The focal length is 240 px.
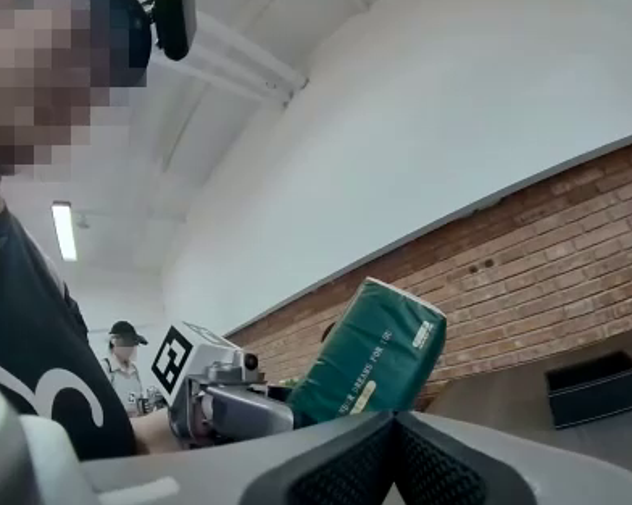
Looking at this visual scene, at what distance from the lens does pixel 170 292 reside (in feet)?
11.535

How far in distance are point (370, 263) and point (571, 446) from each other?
42.30 inches

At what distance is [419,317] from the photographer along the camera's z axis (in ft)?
0.459

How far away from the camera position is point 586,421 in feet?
0.636

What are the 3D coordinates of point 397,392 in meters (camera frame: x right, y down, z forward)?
(0.044, 0.082, 0.122)

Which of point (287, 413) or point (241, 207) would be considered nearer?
point (287, 413)

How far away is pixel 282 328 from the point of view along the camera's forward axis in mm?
1704

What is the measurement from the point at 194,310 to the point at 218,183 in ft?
4.417

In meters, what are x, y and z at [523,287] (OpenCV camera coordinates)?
(0.752, 0.106, 0.677)

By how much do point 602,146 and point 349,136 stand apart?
1.096m

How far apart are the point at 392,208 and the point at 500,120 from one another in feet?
1.823

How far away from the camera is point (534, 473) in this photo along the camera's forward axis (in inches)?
1.10

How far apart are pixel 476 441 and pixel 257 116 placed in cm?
233.1

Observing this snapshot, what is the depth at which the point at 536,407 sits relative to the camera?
1.124 ft

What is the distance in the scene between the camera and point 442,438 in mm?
58

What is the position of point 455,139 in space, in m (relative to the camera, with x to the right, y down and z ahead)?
(0.507, -0.467, 0.827)

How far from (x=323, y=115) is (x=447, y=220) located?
3.223 feet

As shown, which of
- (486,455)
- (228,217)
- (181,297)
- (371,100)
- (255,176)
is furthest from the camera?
(181,297)

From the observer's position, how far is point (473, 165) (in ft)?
2.515

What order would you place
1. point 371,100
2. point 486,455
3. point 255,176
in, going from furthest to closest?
1. point 255,176
2. point 371,100
3. point 486,455

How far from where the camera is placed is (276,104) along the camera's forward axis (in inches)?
67.58

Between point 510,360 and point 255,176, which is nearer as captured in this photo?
point 510,360

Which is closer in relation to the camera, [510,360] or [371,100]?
[510,360]
